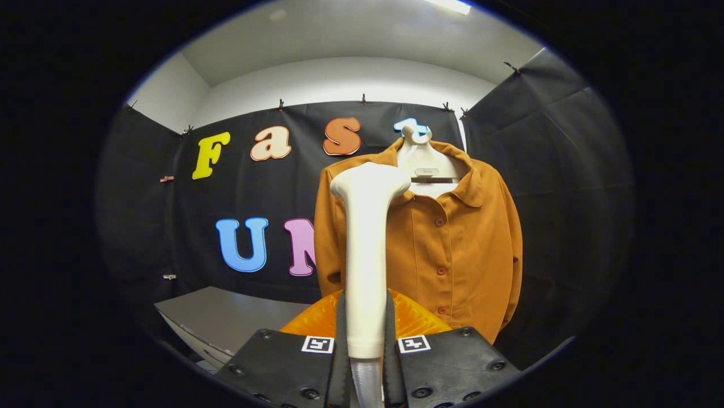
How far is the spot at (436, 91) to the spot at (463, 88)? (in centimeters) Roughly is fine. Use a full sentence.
The segment joining the spot at (436, 91) and the spot at (463, 88) has a length of 37 centimeters.
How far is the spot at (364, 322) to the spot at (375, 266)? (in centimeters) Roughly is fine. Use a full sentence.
The segment joining the spot at (364, 322) and the spot at (375, 266) has a length of 5 centimeters.
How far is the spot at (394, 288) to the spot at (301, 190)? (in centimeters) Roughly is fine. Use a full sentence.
The segment joining the spot at (394, 288) and the spot at (301, 190) has a length of 73 centimeters.
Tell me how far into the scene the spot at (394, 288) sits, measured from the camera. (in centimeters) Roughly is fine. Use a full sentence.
The spot at (394, 288) is at a depth of 29 centimeters.
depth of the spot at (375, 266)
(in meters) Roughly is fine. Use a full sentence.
In this image, the depth of the spot at (375, 266) is roughly 0.12 meters.
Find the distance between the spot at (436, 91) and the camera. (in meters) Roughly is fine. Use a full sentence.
The camera sees the spot at (436, 91) at a depth of 1.11 meters.
